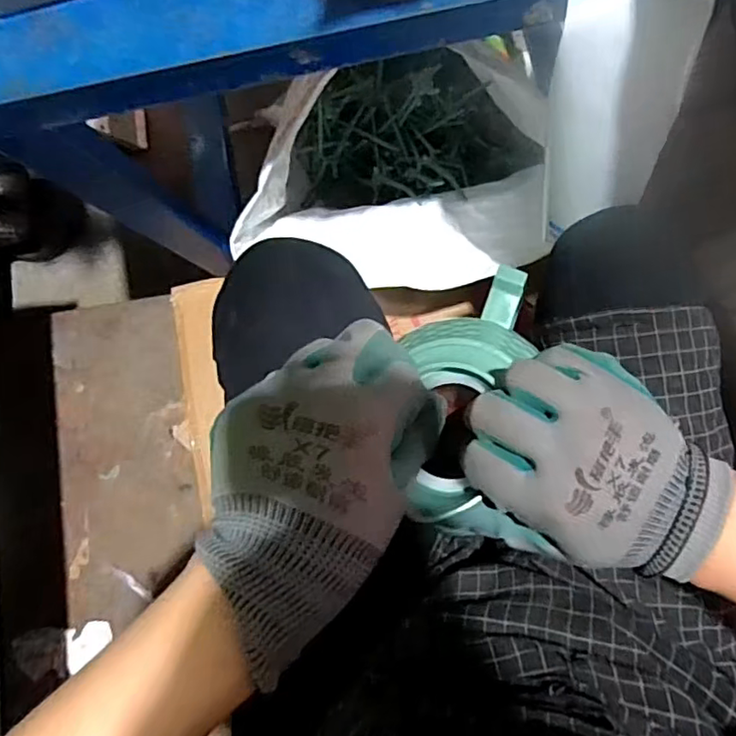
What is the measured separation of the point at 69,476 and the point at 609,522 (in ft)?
3.054

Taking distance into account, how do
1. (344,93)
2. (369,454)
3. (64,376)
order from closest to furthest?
1. (369,454)
2. (344,93)
3. (64,376)

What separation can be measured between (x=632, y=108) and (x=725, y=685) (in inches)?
16.67

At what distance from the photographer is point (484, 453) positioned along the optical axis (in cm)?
28.3

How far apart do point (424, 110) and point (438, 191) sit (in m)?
0.154

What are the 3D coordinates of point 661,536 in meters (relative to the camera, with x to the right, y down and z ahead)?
(0.141, 0.081, 0.269)

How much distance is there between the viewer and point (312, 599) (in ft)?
0.819

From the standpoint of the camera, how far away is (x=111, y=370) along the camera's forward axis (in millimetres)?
1013

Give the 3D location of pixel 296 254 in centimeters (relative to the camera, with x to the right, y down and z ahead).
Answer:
(-5.2, -8.8, 45.4)

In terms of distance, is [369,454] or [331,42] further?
[331,42]

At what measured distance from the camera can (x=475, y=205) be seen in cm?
80.9

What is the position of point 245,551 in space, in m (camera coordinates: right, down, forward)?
(-0.048, 0.074, 0.258)

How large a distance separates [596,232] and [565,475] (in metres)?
0.458

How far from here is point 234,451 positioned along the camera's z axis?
0.871ft

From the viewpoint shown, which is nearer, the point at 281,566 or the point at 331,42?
the point at 281,566

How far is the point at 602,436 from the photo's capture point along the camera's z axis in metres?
0.257

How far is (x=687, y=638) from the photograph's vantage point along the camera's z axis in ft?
1.261

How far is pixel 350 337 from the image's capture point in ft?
0.908

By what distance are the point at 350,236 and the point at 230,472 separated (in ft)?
1.878

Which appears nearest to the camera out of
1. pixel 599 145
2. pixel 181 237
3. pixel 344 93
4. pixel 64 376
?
pixel 599 145

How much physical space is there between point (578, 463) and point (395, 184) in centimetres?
68.2

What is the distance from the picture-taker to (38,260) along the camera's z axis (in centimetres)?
118.4

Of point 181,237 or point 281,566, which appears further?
point 181,237
